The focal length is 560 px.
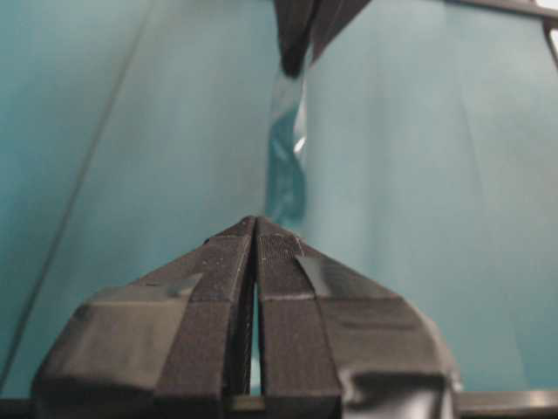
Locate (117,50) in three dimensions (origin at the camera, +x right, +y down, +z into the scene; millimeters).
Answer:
(-141, -144, 515)

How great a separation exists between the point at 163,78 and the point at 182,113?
0.05 meters

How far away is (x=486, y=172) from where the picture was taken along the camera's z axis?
47.2 cm

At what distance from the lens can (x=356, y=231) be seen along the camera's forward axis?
414 millimetres

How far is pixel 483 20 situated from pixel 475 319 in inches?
15.72

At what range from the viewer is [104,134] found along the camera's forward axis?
44.4cm

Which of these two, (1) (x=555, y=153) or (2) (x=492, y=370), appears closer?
(2) (x=492, y=370)

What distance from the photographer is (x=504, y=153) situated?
490 millimetres

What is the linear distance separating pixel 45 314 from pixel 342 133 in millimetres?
275

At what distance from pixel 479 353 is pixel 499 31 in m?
0.41

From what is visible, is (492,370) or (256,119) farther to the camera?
(256,119)

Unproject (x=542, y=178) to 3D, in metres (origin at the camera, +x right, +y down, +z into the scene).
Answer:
(0.236, -0.024, 0.477)

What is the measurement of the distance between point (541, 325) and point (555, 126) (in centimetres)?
23.0

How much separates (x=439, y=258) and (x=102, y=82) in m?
0.32

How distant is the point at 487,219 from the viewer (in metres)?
0.44

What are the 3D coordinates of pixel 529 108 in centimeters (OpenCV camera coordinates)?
(25.4, -9.4, 53.8)

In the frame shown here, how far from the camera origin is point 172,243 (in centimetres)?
38.8

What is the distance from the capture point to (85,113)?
18.02 inches

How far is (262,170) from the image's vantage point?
1.443ft

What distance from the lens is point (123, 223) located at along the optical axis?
39.3cm
